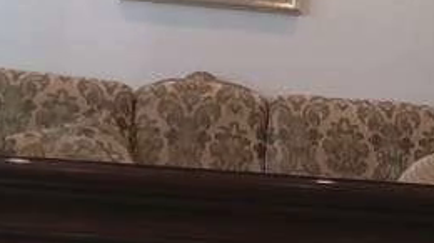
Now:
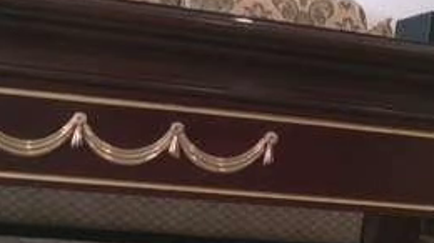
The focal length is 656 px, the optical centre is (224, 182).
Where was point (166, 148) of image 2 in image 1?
out of view
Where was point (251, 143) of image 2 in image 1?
out of view
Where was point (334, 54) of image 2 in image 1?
out of view
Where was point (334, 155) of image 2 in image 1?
out of view
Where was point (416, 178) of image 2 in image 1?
out of view
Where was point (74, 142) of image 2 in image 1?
out of view
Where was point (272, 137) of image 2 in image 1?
out of view
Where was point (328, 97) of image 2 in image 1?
out of view
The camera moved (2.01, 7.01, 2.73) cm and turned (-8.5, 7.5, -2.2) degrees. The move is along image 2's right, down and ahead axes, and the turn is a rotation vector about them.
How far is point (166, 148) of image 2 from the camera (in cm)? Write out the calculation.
In image 1: out of view, so can't triangulate
Estimated depth ≈ 73.8 cm
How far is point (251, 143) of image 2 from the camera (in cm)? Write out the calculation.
In image 1: out of view, so can't triangulate
Estimated depth ≈ 75.8 cm
